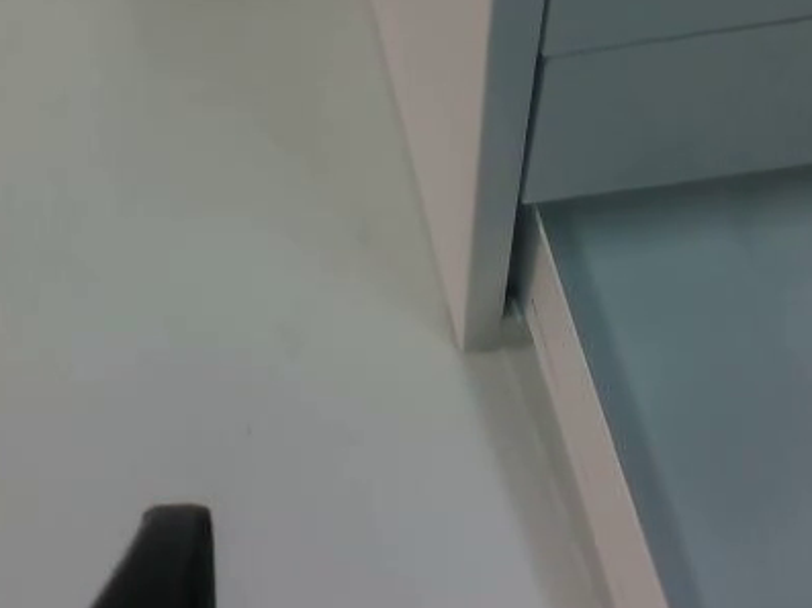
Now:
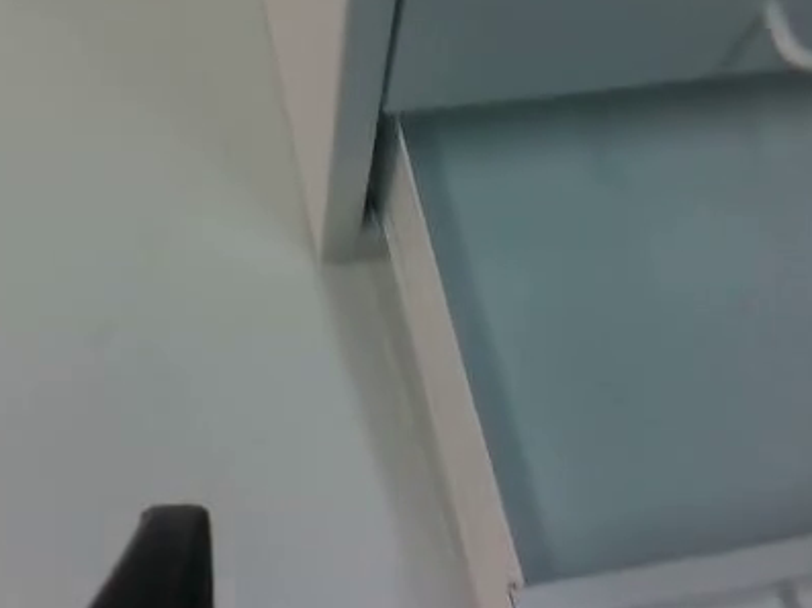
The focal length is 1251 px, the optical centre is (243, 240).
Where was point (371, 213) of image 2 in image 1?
[512, 303]
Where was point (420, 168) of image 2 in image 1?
[561, 257]
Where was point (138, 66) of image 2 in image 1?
[273, 160]
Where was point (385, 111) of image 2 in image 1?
[524, 203]
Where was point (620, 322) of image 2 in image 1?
[779, 407]
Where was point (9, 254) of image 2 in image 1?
[154, 349]
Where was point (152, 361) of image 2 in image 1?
[297, 453]
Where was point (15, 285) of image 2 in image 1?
[160, 380]
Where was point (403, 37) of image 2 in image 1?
[541, 130]
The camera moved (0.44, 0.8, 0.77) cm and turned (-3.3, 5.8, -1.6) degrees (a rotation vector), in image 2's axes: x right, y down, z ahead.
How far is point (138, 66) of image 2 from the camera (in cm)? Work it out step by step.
Match in image 1: (273, 160)
Lens distortion: small
Without the rotation = (273, 160) rotated by (3.3, -5.8, 1.6) degrees = (149, 86)
Disparity in y = 86 − 66 = 20 px
Pixels from centre = 86 − 240 = -154 px
Depth = (focal length × move down − pixels from centre × move ahead) / disparity = (1251 × 0.8 − (-154) × 0.77) / 20 = (1000.8 − (-118.58)) / 20 = 1119.38 / 20 = 56.0 cm
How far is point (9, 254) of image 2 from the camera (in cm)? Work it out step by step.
Match in image 1: (154, 349)
Lens distortion: small
Without the rotation = (154, 349) rotated by (3.3, -5.8, 1.6) degrees = (24, 273)
Disparity in y = 273 − 254 = 19 px
Pixels from centre = 273 − 240 = 33 px
Depth = (focal length × move down − pixels from centre × move ahead) / disparity = (1251 × 0.8 − 33 × 0.77) / 19 = (1000.8 − 25.41) / 19 = 975.39 / 19 = 51.3 cm
